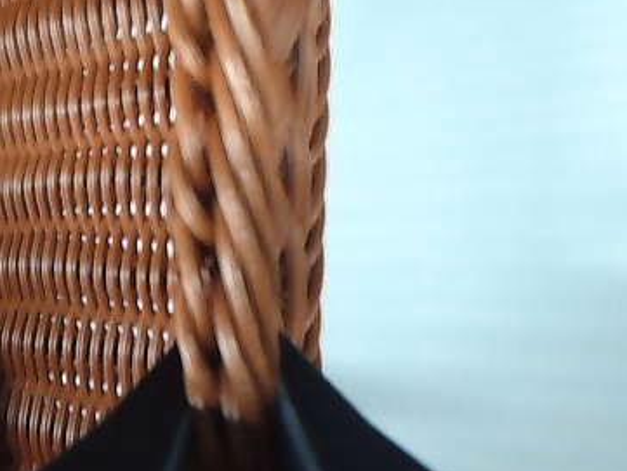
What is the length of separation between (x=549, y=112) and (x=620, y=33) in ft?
0.13

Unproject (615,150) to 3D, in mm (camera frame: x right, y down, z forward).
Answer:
(109, -31, 298)

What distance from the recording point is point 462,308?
306 mm

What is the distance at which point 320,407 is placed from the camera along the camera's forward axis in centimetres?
10.3

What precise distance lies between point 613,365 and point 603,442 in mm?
25

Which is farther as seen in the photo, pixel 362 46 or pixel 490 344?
pixel 362 46

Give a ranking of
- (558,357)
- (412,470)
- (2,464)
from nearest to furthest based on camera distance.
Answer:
(412,470), (2,464), (558,357)

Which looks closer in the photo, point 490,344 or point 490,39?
point 490,344

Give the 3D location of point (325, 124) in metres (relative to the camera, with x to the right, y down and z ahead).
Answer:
(0.002, -0.021, 0.151)

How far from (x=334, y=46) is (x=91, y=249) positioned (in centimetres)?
21.7

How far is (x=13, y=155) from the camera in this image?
8.77 inches

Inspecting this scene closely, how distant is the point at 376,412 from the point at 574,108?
13.9 cm

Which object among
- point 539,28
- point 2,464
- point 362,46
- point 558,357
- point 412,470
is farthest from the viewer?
point 362,46

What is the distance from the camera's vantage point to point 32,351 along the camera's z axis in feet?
0.71

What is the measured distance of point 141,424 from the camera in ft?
0.31

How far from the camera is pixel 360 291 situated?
331mm

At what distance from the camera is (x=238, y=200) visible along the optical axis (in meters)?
0.11

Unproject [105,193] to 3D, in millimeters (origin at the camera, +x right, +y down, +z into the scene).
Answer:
(-54, -11, 200)

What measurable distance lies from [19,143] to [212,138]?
0.14m

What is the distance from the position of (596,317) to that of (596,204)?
0.04 m

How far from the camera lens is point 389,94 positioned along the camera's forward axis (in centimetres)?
35.8

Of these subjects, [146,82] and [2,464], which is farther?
[2,464]

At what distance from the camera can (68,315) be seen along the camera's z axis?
20.7 cm
